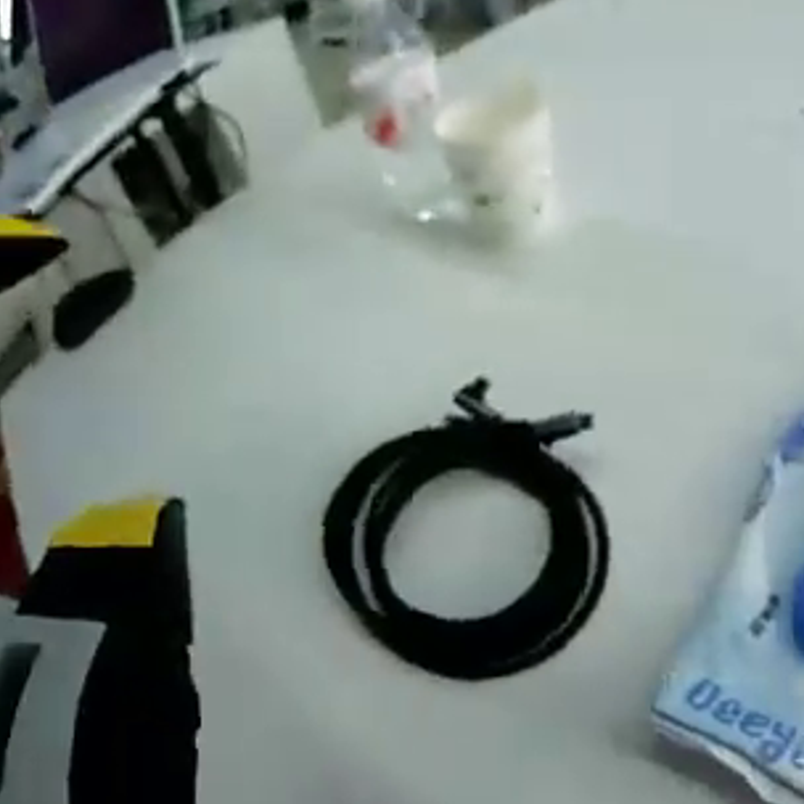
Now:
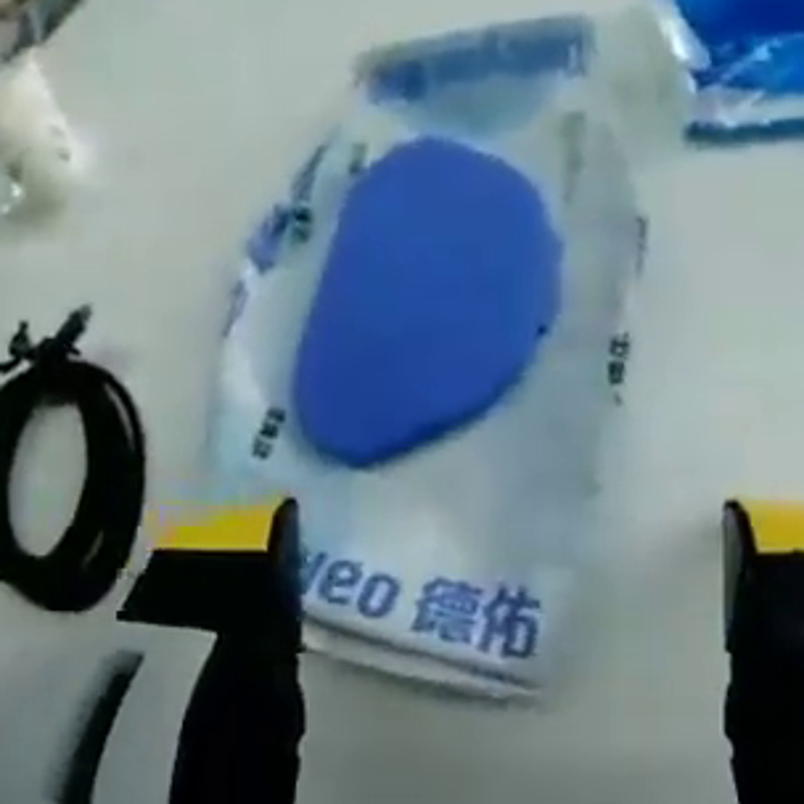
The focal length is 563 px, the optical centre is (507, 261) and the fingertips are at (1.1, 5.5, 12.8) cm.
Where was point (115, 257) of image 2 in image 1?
[576, 340]
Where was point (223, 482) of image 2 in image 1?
[712, 643]
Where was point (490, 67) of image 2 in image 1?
out of view
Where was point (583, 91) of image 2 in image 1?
out of view
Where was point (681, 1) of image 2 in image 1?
out of view
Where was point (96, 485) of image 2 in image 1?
[543, 586]
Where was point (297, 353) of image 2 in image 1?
out of view
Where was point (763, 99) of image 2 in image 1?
out of view
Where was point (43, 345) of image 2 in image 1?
[516, 424]
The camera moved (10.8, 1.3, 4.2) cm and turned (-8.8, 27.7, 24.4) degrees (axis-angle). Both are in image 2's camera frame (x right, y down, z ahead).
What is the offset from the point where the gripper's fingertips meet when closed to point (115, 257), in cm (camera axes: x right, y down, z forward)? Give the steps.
In image 1: (576, 340)
Lens distortion: too large to triangulate
Estimated depth: about 21.5 cm
Right of the camera: about -18.2 cm
Down from the camera: about -0.2 cm
From the fingertips = (right, down, depth) - fingertips = (-18.2, -0.2, 21.5) - (1.1, 5.5, 12.8) = (-19.3, -5.7, 8.7) cm
Would the fingertips close on that exact spot? no
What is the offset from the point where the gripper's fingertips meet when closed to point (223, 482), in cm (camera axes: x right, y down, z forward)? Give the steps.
In image 1: (712, 643)
Lens distortion: too large to triangulate
Estimated depth: about 13.5 cm
Right of the camera: about -8.0 cm
Down from the camera: about 6.2 cm
From the fingertips = (right, down, depth) - fingertips = (-8.0, 6.2, 13.5) - (1.1, 5.5, 12.8) = (-9.1, 0.7, 0.7) cm
Would the fingertips close on that exact spot? no
